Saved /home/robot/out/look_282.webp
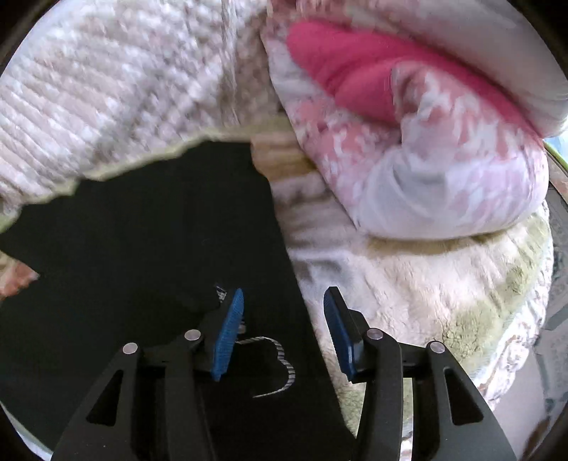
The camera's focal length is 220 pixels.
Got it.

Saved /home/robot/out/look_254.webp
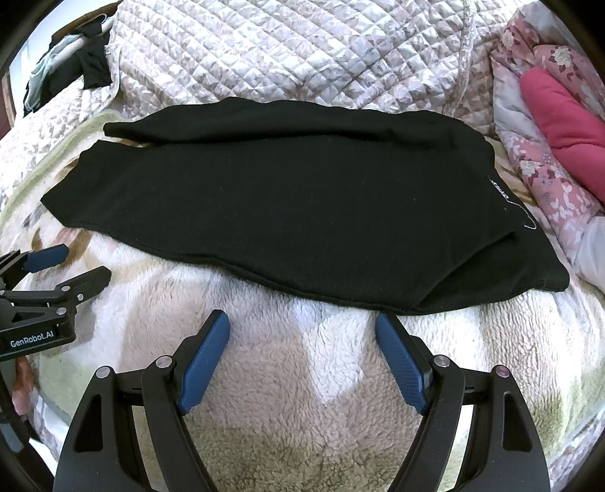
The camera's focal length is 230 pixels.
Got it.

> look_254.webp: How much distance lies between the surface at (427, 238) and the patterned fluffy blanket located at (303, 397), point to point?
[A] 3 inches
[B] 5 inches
B
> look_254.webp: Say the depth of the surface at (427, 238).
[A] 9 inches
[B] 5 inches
B
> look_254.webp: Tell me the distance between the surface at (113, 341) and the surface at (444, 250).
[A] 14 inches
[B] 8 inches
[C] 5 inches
B
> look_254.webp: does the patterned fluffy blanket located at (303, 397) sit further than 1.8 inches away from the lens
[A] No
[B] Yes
B
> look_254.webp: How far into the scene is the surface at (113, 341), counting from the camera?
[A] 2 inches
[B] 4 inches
B
